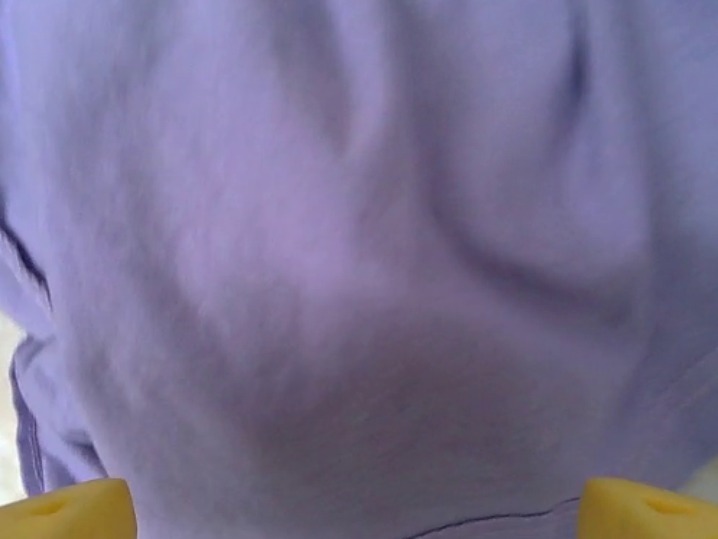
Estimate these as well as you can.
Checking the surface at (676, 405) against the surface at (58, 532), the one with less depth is the surface at (58, 532).
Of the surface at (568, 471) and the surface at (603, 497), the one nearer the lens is the surface at (603, 497).
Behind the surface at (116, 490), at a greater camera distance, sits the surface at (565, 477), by 54 mm.
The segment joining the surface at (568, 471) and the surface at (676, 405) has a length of 35 mm.
